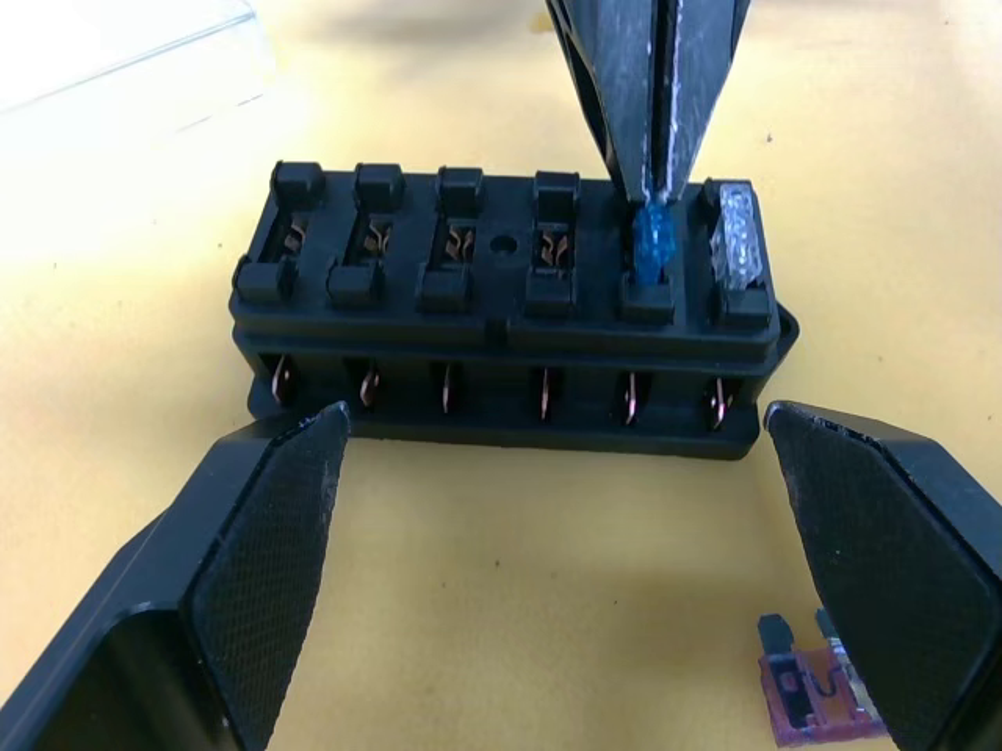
Along its longest axis, how long is the blue fuse at (655, 246), in mm? Return JSON.
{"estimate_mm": 13}
Report the depth value at the purple fuse at (819, 703). Use mm. Return JSON.
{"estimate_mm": 85}
camera to the blue fuse at (655, 246) distance pls
Use mm. Return JSON.
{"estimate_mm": 96}
